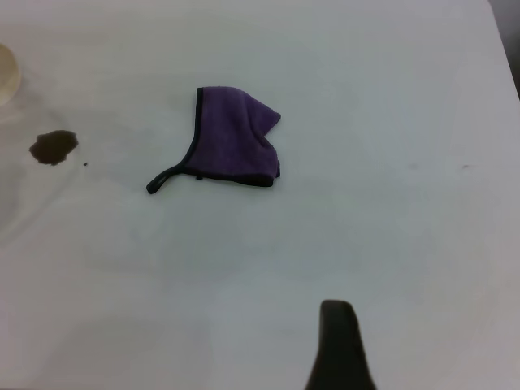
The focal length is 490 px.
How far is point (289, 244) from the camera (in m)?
0.52
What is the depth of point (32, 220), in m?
0.53
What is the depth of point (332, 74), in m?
0.65
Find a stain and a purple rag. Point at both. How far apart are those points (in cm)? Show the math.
Stain: at (51, 148), depth: about 58.3 cm
Purple rag: at (230, 149), depth: about 57.5 cm
Offset across the image: about 20.9 cm
Depth offset = 58.3 - 57.5 = 0.8 cm
Straight-line distance = sqrt(offset across the image^2 + depth offset^2) = sqrt(20.9^2 + 0.8^2) = 20.9 cm
